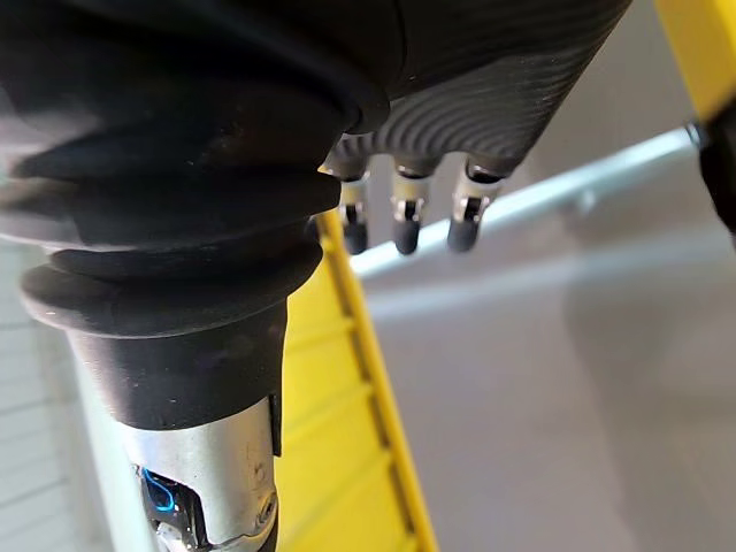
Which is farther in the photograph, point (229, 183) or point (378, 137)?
point (378, 137)

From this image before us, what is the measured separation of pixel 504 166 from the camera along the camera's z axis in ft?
0.427

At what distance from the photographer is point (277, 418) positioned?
0.092 metres

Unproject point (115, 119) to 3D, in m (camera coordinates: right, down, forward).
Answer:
(-0.031, -0.022, 0.044)

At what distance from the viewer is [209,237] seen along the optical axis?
55mm

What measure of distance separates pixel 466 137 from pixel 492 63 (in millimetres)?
32

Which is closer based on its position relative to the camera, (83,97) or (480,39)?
(83,97)

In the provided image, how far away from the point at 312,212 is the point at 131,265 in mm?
33

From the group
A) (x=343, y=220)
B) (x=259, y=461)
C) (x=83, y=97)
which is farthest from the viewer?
(x=343, y=220)

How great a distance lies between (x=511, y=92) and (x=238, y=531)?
13.1cm

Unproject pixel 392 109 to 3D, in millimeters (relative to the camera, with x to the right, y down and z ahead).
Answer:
(9, -46, 89)

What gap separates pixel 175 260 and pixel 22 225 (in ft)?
0.066

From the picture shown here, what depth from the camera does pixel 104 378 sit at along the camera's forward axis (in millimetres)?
73

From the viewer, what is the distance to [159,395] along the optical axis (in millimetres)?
74

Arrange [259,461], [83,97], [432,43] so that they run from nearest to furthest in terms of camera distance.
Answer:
[83,97]
[432,43]
[259,461]

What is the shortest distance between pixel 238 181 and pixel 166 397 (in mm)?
50

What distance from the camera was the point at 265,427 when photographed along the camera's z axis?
0.295ft

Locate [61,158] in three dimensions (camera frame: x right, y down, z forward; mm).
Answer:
(-40, -18, 46)

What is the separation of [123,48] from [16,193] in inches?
1.05

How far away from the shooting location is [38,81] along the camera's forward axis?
4.0 centimetres

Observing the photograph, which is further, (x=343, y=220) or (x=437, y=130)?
(x=343, y=220)

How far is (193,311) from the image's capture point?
60mm

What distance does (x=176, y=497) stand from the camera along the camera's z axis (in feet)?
0.271
